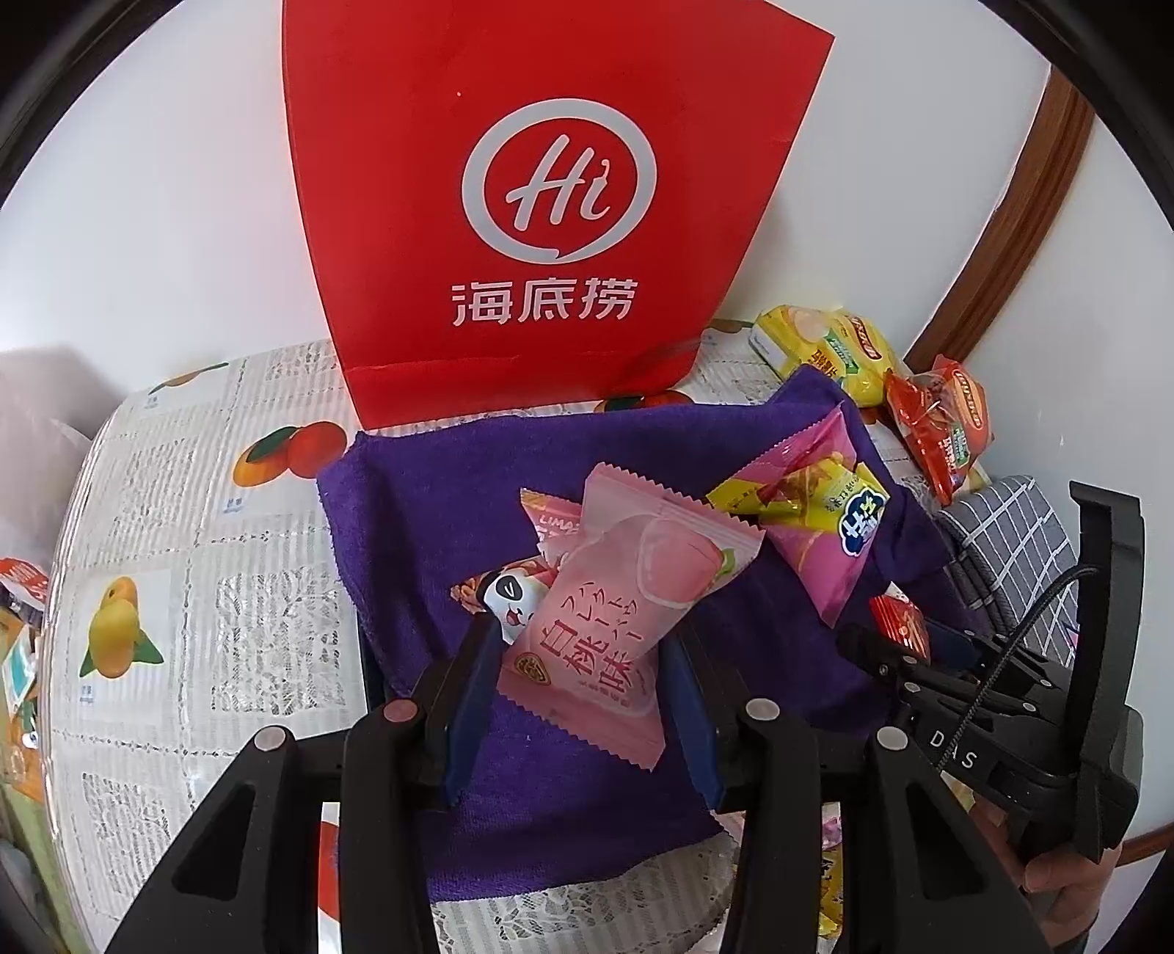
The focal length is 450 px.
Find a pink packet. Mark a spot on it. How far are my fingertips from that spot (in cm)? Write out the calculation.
Where the fingertips would meet: pixel (576, 628), depth ≈ 13.1 cm
Pink packet: pixel (650, 551), depth ≈ 11.5 cm
Ahead = object depth - fingertip depth = 11.5 - 13.1 = -1.6 cm
Right of the fingertips ≈ 1.9 cm
Down from the fingertips ≈ -2.4 cm
Distance = sqrt(ahead^2 + right^2 + down^2) = sqrt((-1.6)^2 + 1.9^2 + (-2.4)^2) = 3.5 cm
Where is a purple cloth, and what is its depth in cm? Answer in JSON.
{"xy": [422, 511], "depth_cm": 21.9}
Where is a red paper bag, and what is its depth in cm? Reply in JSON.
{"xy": [536, 190], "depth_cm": 15.4}
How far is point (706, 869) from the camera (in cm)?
15.2
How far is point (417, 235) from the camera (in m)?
0.160
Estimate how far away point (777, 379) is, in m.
0.356
